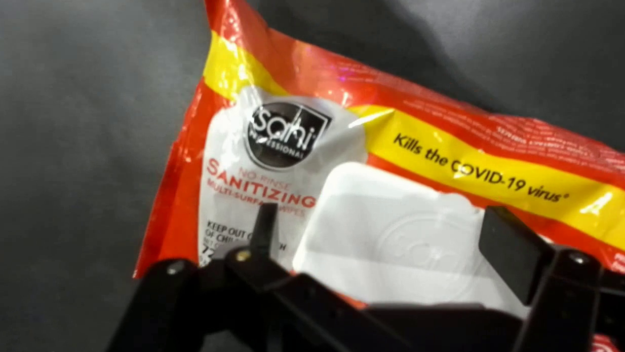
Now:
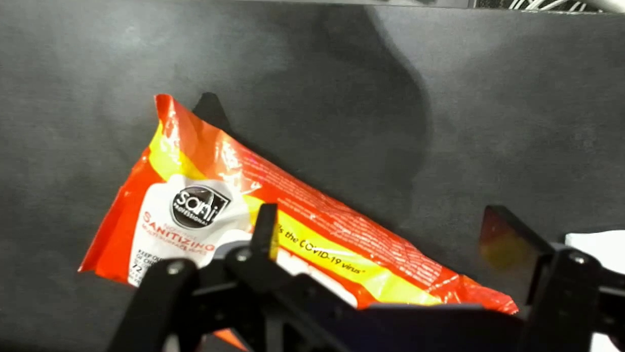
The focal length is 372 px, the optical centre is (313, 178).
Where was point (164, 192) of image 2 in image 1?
[233, 120]
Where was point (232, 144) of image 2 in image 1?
[315, 50]
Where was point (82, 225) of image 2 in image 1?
[133, 221]
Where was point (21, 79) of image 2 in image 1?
[38, 39]
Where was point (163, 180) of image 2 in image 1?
[229, 102]
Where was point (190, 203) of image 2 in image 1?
[274, 127]
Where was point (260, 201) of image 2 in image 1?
[377, 110]
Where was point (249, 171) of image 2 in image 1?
[349, 76]
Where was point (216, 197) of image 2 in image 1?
[309, 115]
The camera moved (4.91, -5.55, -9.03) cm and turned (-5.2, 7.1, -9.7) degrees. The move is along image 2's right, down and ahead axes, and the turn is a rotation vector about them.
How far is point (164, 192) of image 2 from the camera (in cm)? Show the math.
Same point in image 1: (233, 120)
Lens distortion: small
Without the rotation = (233, 120) rotated by (5.2, -7.1, 9.7) degrees = (196, 65)
Shift in y = 65 − 192 = -127 px
Pixels from centre = 65 − 178 = -113 px
Depth = (focal length × move down − pixels from centre × move ahead) / shift = (372 × (-5.55) − (-113) × (-9.03)) / (-127) = (-2064.6 − 1020.39) / (-127) = -3084.99 / (-127) = 24.3 cm
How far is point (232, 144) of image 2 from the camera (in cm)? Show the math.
Same point in image 1: (315, 50)
Lens distortion: small
Without the rotation = (315, 50) rotated by (5.2, -7.1, 9.7) degrees = (294, 9)
Shift in y = 9 − 144 = -135 px
Pixels from centre = 9 − 178 = -169 px
Depth = (focal length × move down − pixels from centre × move ahead) / shift = (372 × (-5.55) − (-169) × (-9.03)) / (-135) = (-2064.6 − 1526.07) / (-135) = -3590.67 / (-135) = 26.6 cm
